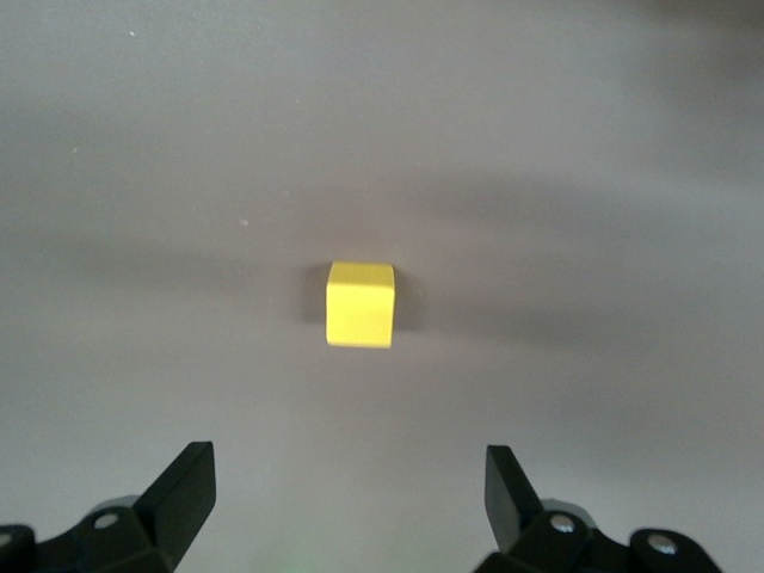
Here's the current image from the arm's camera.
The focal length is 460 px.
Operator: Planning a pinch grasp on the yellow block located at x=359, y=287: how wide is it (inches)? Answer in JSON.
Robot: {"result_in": 2.0}
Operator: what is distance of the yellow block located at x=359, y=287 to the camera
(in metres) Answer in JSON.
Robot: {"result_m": 0.338}
